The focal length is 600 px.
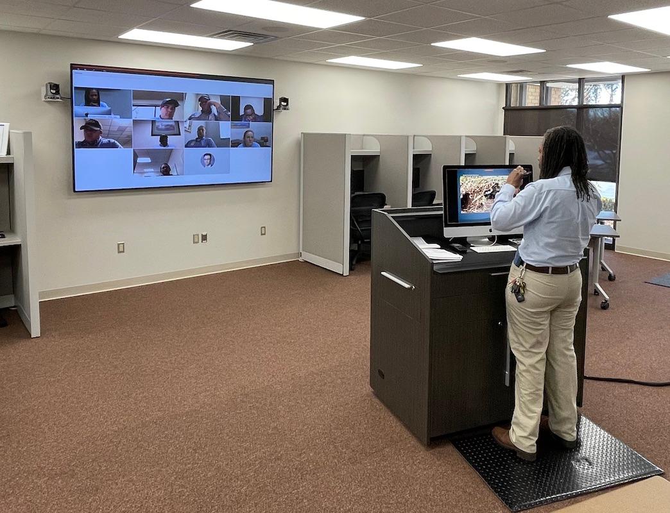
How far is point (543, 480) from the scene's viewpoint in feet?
7.77

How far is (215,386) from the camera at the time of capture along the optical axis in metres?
3.30

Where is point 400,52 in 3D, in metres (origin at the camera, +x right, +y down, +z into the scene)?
(0.60, -1.86, 5.46)

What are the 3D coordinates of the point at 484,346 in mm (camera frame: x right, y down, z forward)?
(658, 396, 2631)

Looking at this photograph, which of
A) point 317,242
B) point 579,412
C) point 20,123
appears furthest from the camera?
point 317,242

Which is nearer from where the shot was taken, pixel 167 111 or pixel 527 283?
pixel 527 283

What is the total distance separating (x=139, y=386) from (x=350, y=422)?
123 centimetres

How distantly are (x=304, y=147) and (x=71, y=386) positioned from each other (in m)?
3.71

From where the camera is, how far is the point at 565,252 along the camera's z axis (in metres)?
2.29

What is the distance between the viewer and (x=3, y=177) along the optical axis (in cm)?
444

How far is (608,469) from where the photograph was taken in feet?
7.98

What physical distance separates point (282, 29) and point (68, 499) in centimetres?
336

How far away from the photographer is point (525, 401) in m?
2.43

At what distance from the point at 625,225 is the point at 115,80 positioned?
571 centimetres

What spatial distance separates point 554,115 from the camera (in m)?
7.65

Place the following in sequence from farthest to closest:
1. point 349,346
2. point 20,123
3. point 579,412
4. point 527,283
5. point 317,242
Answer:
point 317,242 → point 20,123 → point 349,346 → point 579,412 → point 527,283

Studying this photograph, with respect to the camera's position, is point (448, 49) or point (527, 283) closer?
point (527, 283)

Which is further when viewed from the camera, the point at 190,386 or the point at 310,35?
the point at 310,35

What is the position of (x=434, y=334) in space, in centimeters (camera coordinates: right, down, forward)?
(42, 33, 252)

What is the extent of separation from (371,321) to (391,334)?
253 mm

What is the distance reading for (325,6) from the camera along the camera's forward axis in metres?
3.59

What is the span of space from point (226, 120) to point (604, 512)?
16.5ft

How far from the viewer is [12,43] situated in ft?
14.8
